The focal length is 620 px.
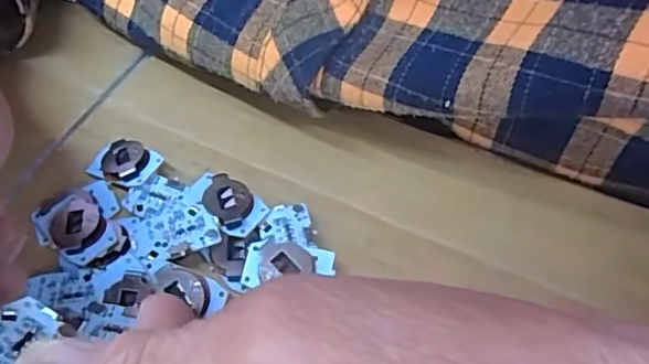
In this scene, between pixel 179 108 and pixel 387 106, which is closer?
pixel 387 106

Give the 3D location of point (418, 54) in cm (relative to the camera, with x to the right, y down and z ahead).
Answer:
(3.0, -4.1, 19.9)

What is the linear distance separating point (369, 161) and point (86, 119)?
0.119 meters

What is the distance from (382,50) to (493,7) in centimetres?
3.8

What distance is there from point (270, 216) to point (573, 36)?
112 mm

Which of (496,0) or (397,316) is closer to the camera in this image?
(397,316)

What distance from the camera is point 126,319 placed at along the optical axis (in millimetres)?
189

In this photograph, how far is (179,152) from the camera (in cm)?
24.3

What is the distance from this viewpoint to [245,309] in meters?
0.102

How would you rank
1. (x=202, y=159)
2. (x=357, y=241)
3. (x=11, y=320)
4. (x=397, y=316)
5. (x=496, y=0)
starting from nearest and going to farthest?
1. (x=397, y=316)
2. (x=11, y=320)
3. (x=496, y=0)
4. (x=357, y=241)
5. (x=202, y=159)

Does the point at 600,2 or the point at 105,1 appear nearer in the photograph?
the point at 600,2

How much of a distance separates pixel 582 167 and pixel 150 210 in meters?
0.154

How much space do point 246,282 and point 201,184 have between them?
43 millimetres

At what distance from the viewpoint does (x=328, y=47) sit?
211mm

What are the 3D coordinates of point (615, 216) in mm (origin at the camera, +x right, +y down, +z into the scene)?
(104, 12, 222)

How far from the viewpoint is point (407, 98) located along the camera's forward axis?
0.200 metres

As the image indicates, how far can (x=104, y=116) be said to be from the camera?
0.258 m

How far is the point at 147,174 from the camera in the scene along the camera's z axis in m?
0.230

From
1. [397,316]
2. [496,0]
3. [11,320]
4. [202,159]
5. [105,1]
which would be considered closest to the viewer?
[397,316]

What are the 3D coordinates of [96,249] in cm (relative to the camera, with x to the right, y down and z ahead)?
(-7.7, 2.3, 21.0)

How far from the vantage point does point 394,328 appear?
0.321ft

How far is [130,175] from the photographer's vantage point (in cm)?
22.8

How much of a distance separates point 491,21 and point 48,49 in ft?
0.651
